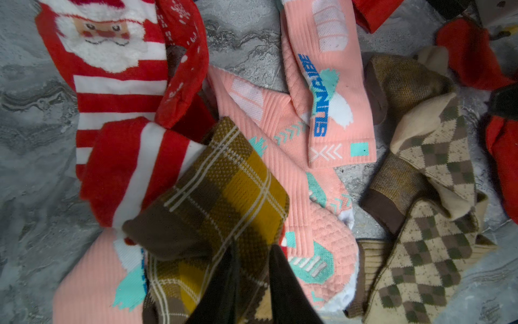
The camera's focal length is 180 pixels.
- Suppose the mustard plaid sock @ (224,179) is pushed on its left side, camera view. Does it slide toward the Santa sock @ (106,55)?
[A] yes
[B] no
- [B]
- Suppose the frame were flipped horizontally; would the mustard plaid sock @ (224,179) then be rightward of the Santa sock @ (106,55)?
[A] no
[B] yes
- [A]
